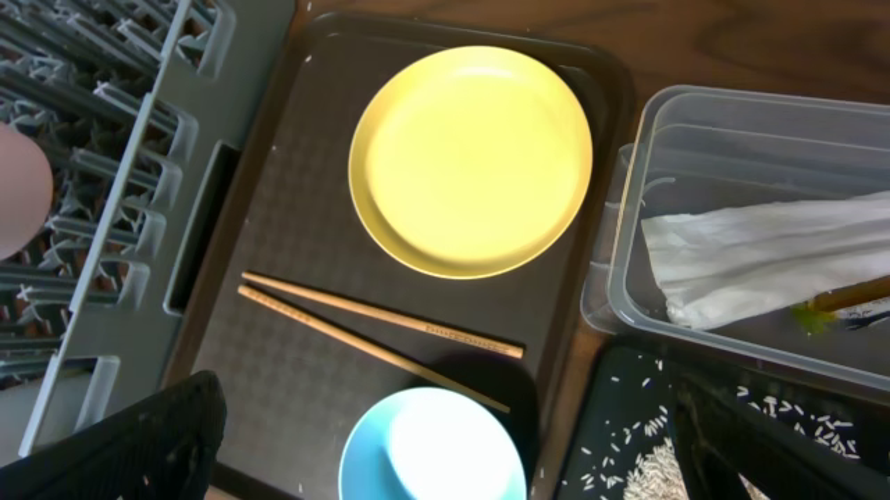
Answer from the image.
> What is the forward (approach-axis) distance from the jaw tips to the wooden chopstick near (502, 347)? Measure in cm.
20 cm
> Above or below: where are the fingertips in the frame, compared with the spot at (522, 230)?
Below
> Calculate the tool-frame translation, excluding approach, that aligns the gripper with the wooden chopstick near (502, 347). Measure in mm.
Right 44 mm, down 132 mm
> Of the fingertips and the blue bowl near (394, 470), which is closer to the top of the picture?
The fingertips
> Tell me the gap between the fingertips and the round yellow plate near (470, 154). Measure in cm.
29 cm
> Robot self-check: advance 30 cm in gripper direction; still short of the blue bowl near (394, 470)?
No
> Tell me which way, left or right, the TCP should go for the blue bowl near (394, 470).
Left
